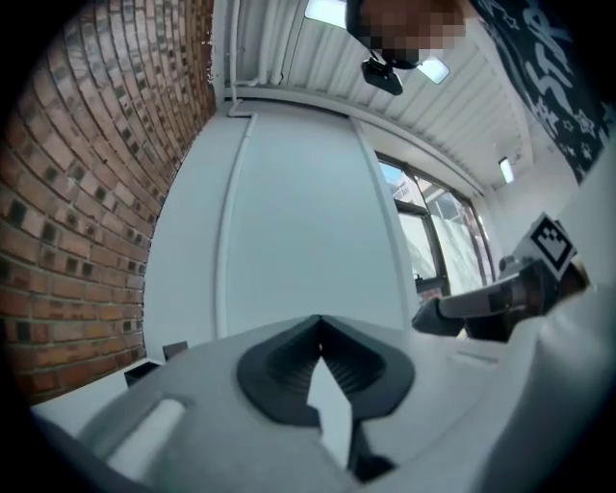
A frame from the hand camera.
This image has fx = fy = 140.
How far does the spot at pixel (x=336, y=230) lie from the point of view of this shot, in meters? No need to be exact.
0.70 m or so.
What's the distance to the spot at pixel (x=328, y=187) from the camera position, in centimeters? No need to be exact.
Close to 78 cm.
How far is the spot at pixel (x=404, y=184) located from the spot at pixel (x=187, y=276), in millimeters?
Close to 2035 mm.
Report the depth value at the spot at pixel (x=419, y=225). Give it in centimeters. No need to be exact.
The spot at pixel (x=419, y=225) sits about 129 cm away.
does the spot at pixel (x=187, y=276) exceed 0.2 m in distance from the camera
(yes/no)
yes
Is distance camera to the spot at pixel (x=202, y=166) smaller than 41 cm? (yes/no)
no
